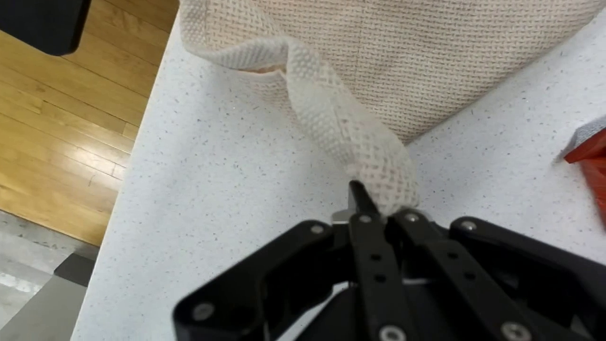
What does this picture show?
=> A black gripper is pinching a beige textured cloth on a white speckled tabletop, with a wooden floor at the upper left and something red at the right edge.
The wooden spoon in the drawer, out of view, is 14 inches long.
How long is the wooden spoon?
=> The wooden spoon is 14 inches long.
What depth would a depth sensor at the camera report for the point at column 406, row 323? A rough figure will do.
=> From where the picture was taken, the point at column 406, row 323 is about 72 mm away.
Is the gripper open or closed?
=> Closed on the fabric
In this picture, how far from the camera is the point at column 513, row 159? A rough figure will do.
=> From the lens, the point at column 513, row 159 is about 331 mm away.
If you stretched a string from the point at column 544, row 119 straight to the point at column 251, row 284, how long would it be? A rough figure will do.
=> The distance from the point at column 544, row 119 to the point at column 251, row 284 is 330 mm.
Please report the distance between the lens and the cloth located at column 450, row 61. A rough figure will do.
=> The camera depth at the cloth located at column 450, row 61 is 293 mm.
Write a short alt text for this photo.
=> A black robot gripper holds the corner of a cream woven cloth over a speckled white surface.
